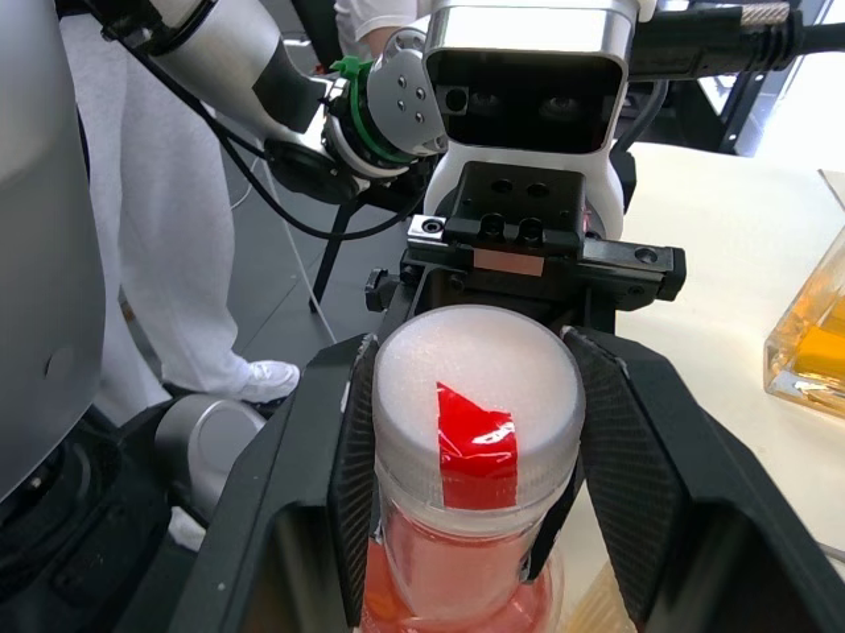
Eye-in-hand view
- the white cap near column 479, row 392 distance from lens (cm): 8.3
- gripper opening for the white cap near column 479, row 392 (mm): 33
